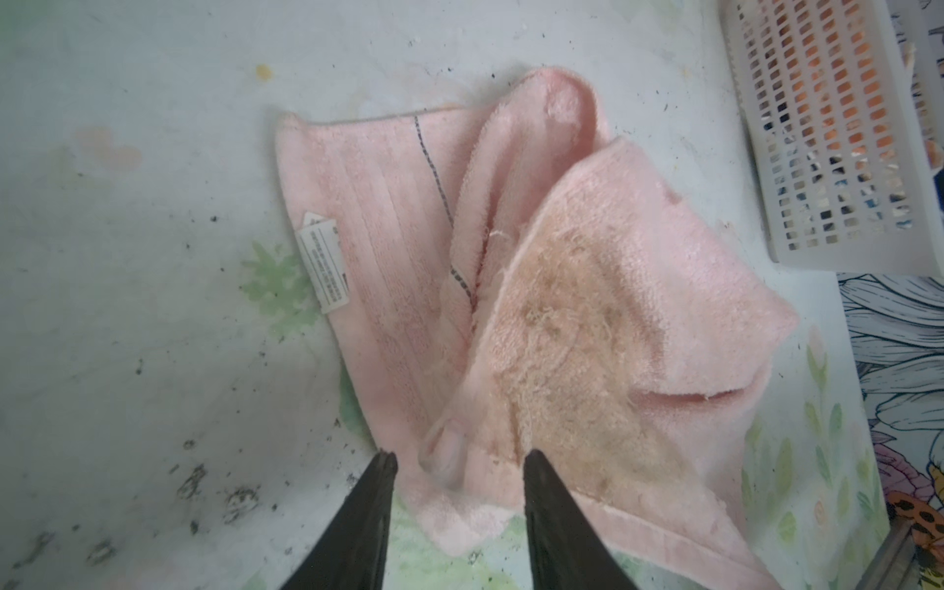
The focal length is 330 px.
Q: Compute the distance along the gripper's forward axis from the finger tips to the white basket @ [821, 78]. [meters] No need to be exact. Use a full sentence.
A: Counting only the direction the gripper points, the white basket @ [821, 78] is ahead of the jaw tips by 0.27 meters.
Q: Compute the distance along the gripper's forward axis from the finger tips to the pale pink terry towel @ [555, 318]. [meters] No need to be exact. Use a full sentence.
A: Counting only the direction the gripper points, the pale pink terry towel @ [555, 318] is ahead of the jaw tips by 0.05 meters.
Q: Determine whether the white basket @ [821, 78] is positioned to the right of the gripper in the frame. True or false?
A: true
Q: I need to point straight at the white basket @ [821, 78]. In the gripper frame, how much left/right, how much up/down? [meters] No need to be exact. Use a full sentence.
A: Aligning the claw with the white basket @ [821, 78] in the gripper's frame takes 0.32 meters to the right and 0.11 meters up.
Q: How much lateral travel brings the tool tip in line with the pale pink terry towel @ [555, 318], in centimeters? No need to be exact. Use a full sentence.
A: The lateral move that lines the hand up with the pale pink terry towel @ [555, 318] is 4 centimeters to the right.
